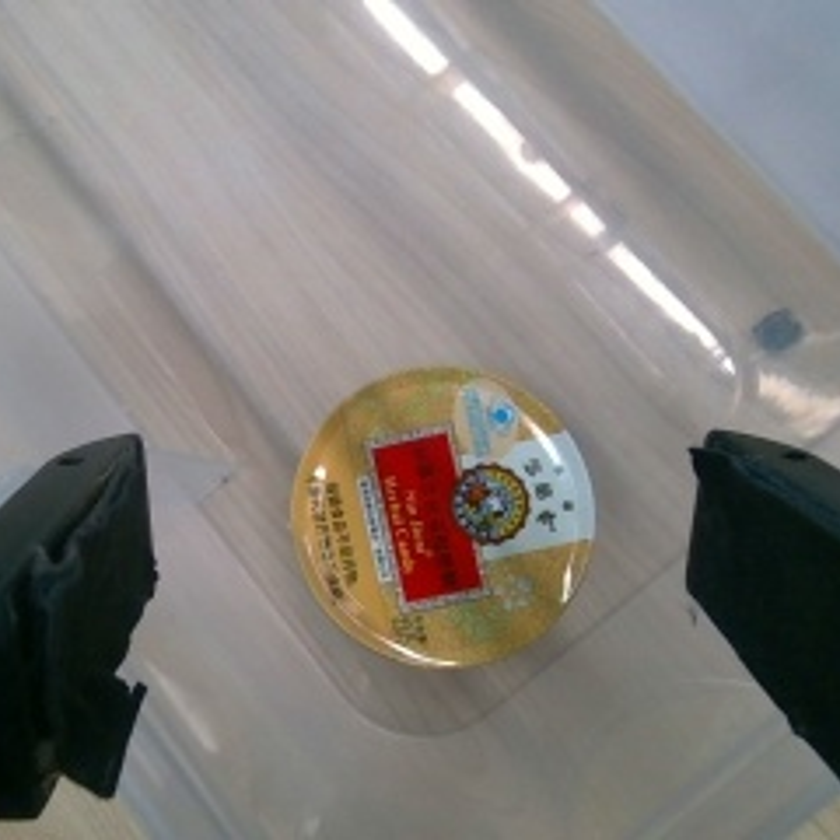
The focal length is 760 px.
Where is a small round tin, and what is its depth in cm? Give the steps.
Location: (442, 512)
Endpoints: (292, 518), (593, 518)
Size in pixels = 593 - 292 = 301 px
True size ≈ 6.8 cm
Depth = focal length * true size / size in pixels = 760 * 6.8 / 301 = 17.2 cm
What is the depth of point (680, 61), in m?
0.207
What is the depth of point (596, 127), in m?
0.207
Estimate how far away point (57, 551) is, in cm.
7.3
